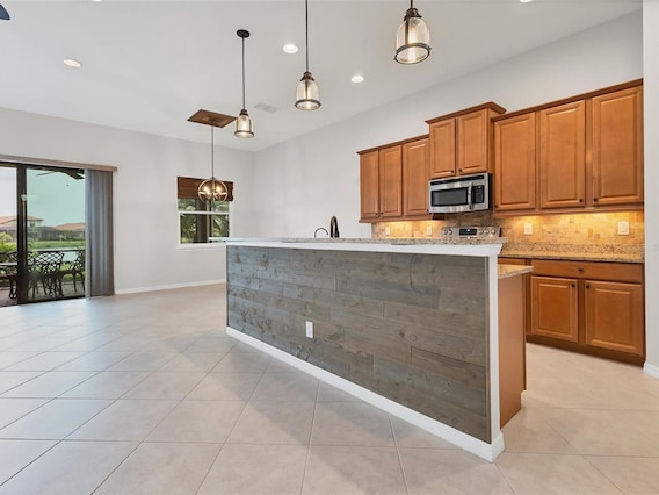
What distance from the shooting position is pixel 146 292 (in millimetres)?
6551

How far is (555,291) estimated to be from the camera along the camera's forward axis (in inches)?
125

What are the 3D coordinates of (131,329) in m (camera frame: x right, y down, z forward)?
(-2.47, 1.02, 3.98)

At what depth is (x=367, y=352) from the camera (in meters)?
2.22

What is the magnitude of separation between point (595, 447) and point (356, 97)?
4.76m

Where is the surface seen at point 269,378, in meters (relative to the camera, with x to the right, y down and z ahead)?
(-0.49, 1.06, 2.61)

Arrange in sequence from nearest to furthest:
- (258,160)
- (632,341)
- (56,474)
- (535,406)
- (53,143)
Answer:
(56,474)
(535,406)
(632,341)
(53,143)
(258,160)

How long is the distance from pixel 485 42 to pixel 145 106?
4.96 metres

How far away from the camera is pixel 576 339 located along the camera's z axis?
120 inches

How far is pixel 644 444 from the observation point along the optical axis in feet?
5.79

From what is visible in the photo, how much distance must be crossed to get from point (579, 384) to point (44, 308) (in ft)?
23.2

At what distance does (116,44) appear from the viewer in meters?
3.48

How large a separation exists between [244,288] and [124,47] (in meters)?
2.98

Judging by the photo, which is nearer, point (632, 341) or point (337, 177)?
point (632, 341)

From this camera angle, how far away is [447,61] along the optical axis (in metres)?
3.91

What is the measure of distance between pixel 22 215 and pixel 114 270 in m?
1.64

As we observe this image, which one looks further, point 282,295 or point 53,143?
point 53,143

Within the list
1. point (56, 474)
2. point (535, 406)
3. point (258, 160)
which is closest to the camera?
point (56, 474)

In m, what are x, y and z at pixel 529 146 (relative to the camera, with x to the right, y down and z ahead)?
(2.11, -1.06, 3.45)

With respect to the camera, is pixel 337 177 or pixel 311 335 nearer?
pixel 311 335

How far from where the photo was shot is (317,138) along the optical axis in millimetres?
6480

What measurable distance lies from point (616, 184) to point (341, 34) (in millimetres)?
2997

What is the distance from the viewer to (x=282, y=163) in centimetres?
736
